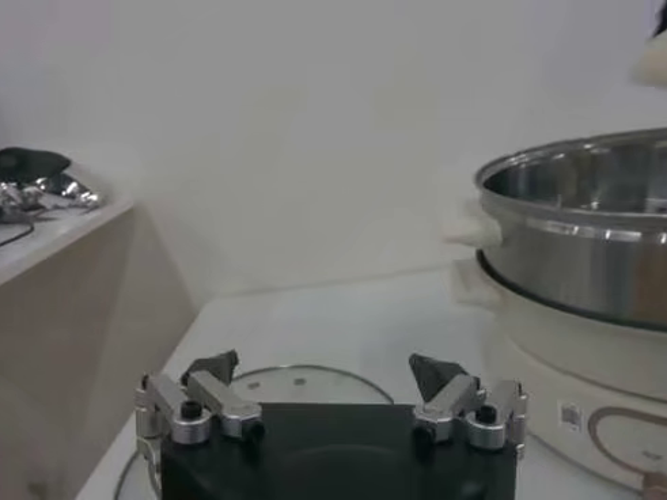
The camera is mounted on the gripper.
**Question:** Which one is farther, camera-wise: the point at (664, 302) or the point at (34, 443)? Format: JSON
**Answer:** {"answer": "point at (34, 443)"}

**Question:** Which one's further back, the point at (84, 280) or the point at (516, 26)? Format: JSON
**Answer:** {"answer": "point at (84, 280)"}

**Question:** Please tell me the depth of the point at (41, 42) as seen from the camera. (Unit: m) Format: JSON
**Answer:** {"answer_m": 0.654}

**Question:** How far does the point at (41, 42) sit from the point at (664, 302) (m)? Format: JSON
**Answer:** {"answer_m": 0.823}

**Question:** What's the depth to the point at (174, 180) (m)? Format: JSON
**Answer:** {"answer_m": 0.723}

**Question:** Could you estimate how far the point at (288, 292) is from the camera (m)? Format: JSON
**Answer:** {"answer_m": 0.766}

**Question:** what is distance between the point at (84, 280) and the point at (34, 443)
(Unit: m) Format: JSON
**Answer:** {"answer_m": 0.425}

